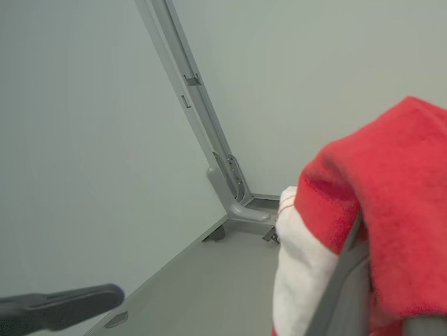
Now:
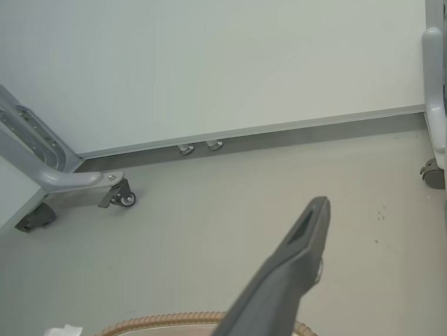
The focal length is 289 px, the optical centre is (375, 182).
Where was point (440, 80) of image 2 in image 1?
out of view
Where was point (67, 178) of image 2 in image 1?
[247, 212]
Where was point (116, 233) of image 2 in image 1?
[268, 261]
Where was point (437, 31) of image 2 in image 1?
out of view
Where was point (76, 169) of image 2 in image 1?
[248, 204]
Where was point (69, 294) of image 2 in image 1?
[230, 300]
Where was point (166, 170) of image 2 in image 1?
hidden
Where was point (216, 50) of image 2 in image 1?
hidden
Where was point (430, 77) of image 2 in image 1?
out of view
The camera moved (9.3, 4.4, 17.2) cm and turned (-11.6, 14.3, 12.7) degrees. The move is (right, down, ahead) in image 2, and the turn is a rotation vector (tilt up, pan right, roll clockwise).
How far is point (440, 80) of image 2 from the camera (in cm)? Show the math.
In image 1: out of view, so can't triangulate
Depth ≈ 59.8 cm
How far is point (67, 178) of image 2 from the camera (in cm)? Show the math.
In image 1: (247, 212)
Lens distortion: too large to triangulate
Depth ≈ 64.5 cm
